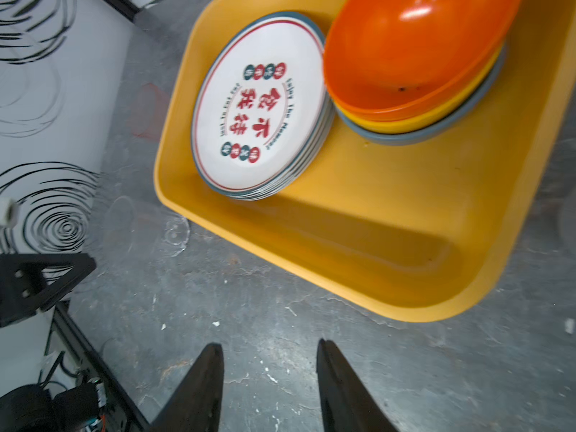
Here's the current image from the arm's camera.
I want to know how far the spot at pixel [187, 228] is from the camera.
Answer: roughly 37.0 centimeters
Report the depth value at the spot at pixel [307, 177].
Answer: roughly 27.4 centimeters
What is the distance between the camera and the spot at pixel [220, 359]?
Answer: roughly 9.0 centimeters
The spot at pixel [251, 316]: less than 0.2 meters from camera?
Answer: no
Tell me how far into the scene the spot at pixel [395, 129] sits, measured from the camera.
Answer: roughly 18.5 centimeters
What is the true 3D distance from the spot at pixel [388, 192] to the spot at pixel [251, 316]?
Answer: roughly 20.3 centimeters
